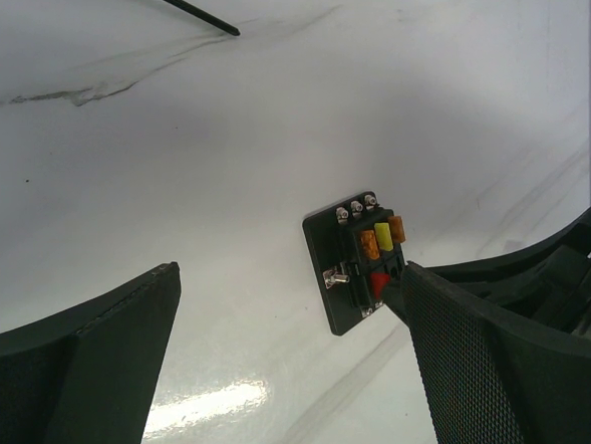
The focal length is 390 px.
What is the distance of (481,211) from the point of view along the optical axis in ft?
1.32

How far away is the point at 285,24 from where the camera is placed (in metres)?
0.25

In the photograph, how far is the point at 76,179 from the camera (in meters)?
0.17

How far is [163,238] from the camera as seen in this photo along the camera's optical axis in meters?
0.20

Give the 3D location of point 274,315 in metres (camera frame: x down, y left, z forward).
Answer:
(0.058, 0.013, 0.242)

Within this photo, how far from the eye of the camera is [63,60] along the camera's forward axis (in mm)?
172

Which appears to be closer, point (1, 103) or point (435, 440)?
point (1, 103)

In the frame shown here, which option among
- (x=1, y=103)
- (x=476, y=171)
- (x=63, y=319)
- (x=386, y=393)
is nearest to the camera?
(x=63, y=319)

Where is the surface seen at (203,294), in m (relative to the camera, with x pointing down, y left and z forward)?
(0.040, 0.050, 0.213)

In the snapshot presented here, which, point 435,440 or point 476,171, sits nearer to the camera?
point 435,440

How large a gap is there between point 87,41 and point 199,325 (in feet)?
0.49

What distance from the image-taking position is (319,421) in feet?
0.87

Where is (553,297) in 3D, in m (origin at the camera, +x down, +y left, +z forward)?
(0.031, -0.104, 0.159)

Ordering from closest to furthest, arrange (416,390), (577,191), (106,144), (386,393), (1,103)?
(1,103) → (106,144) → (386,393) → (416,390) → (577,191)

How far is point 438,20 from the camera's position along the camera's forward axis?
0.36 m

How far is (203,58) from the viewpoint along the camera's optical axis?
21.4cm

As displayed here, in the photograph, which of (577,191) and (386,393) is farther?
(577,191)

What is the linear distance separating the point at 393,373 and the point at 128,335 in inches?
10.12

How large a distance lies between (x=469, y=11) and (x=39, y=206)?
41.6 centimetres

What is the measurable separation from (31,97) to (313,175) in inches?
6.32

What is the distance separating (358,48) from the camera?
29.1 cm

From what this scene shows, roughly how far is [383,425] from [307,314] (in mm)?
124

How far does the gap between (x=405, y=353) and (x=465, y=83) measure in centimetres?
26.2
